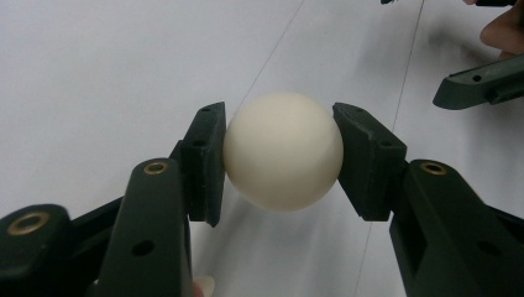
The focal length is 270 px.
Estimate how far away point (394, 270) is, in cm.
13.4
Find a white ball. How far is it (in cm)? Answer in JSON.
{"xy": [282, 140], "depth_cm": 6.8}
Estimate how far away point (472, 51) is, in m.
0.231
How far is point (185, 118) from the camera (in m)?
0.146
